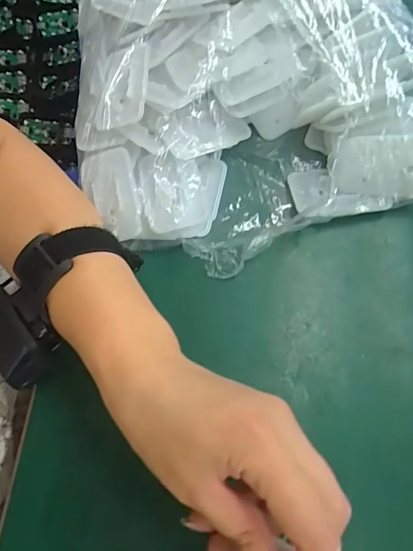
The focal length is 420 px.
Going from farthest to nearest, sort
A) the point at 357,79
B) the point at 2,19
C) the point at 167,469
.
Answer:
the point at 2,19 → the point at 357,79 → the point at 167,469

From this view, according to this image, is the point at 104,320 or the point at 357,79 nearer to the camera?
the point at 104,320

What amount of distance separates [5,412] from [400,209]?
1.131 ft

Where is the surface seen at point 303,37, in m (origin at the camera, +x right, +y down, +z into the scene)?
(0.066, -0.168, 0.290)

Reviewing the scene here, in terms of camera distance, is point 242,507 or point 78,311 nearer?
point 242,507

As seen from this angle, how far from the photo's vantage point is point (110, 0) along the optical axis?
306 mm

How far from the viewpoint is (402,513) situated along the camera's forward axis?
26.7 cm

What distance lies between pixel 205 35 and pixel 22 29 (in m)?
0.38

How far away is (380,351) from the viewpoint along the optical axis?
28.9cm

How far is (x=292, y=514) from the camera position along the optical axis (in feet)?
0.57

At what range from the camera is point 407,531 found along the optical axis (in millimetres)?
265

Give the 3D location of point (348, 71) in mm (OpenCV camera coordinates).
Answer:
(94, -140, 286)

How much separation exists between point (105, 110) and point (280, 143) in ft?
0.46

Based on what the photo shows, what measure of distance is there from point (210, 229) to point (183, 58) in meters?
0.13

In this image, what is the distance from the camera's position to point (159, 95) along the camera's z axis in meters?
0.29

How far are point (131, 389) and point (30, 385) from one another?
3.19 inches

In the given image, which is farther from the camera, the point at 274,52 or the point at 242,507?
the point at 274,52

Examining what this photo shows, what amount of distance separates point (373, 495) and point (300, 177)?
211 millimetres

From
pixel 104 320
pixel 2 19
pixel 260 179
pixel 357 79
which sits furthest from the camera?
pixel 2 19

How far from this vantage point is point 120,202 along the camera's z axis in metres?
0.29

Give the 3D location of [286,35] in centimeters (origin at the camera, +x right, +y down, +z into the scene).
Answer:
(5.6, -17.3, 29.6)

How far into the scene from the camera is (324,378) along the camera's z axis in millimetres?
284

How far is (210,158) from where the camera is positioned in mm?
323
